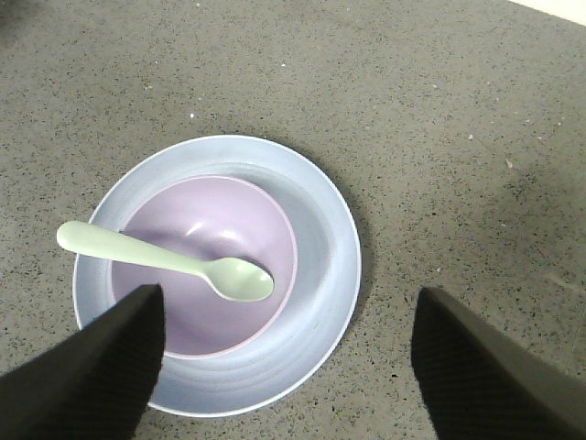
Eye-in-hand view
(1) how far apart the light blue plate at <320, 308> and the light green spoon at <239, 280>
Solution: 6.6 cm
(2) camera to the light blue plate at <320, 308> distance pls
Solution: 35.2 cm
